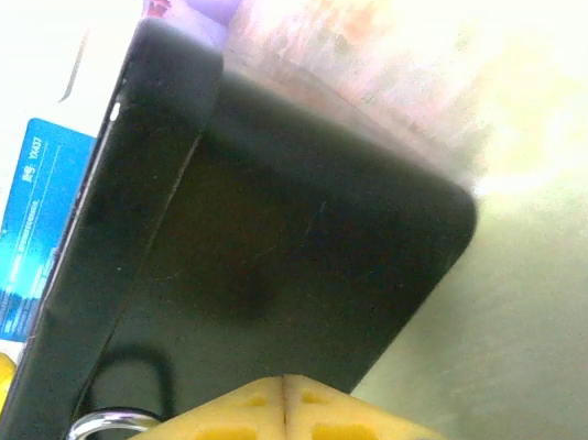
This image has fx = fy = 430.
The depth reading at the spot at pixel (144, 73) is seven centimetres.
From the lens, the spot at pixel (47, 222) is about twenty-six centimetres away.
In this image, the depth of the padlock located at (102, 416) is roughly ten centimetres.
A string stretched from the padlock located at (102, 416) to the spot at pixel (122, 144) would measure seven centimetres.
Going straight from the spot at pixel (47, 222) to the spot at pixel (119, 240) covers twenty-one centimetres.
